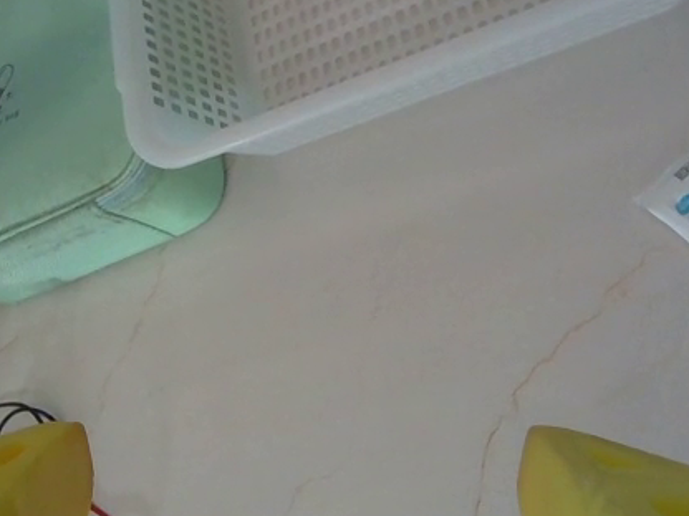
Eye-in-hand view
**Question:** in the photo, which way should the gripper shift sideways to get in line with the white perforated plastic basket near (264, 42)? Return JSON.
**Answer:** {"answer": "left"}

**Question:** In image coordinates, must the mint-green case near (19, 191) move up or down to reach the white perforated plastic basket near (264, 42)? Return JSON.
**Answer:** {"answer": "up"}

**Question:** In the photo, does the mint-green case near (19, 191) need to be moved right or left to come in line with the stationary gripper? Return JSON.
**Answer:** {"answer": "right"}

